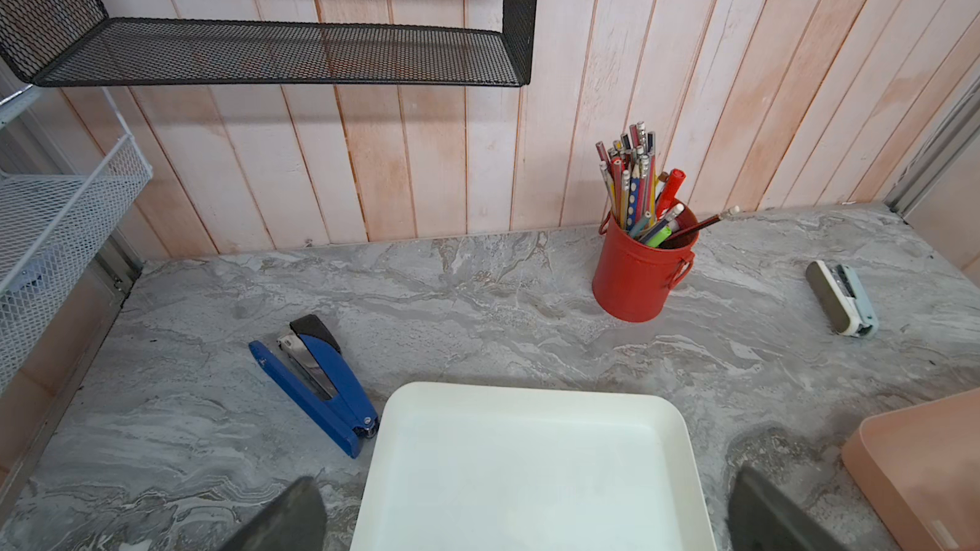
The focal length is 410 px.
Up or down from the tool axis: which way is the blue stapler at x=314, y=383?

Go down.

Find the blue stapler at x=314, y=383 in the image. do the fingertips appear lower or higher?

In the image, the fingertips appear lower than the blue stapler at x=314, y=383.

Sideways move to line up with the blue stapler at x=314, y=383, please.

19.6 centimeters left or so.

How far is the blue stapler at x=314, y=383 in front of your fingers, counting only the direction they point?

22.9 centimeters ahead.

